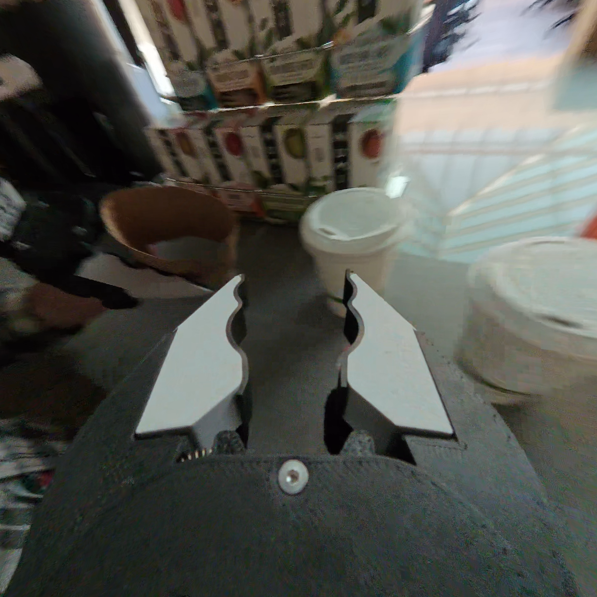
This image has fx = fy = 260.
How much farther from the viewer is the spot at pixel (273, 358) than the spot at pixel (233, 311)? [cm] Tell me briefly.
Just about 17.6 centimeters.
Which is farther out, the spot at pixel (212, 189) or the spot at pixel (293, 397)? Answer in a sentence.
I'd go with the spot at pixel (212, 189).
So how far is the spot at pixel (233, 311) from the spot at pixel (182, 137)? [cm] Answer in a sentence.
My estimate is 39.5 centimeters.
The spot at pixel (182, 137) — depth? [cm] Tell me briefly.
Roughly 37.6 centimeters.
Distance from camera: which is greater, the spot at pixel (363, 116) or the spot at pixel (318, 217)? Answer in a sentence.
That's the spot at pixel (363, 116).
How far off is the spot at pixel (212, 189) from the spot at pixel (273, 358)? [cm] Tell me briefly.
~31.3 centimeters
